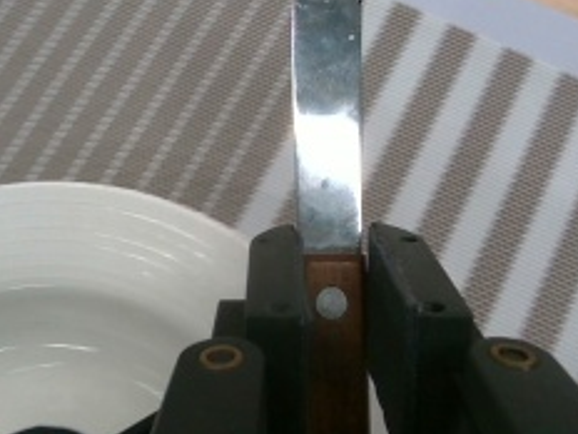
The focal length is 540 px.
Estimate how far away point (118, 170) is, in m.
0.196
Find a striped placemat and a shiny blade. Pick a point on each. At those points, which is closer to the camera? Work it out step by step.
Striped placemat: at (90, 71), depth ~ 20.7 cm
Shiny blade: at (325, 18), depth ~ 9.3 cm
Depths: 9.3 < 20.7
Closer: shiny blade
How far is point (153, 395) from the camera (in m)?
0.168
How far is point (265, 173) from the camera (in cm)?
19.4
